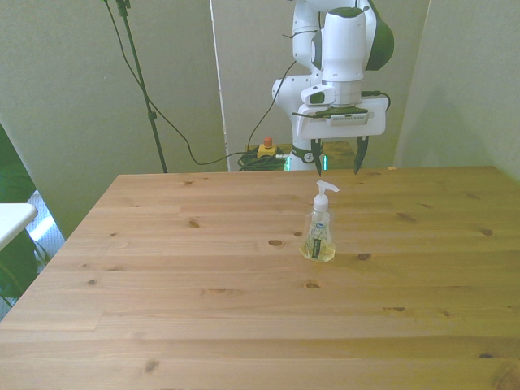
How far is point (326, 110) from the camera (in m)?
0.688
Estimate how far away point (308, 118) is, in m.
0.704
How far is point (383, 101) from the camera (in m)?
0.691
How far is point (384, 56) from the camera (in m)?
0.700
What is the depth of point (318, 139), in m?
0.734
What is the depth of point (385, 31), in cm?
68.7
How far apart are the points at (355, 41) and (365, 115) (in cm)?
15.7
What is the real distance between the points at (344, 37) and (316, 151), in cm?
24.2
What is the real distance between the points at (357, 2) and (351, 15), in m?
0.211
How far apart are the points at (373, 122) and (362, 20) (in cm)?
20.4
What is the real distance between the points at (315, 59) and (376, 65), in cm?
14.2
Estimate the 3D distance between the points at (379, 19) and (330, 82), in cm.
21.2
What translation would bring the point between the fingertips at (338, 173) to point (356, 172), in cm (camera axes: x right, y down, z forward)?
4.0, -0.1, -1.3
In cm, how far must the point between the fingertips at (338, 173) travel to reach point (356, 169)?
4.3
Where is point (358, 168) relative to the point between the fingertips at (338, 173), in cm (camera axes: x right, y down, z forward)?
4.4, -1.0, -1.8
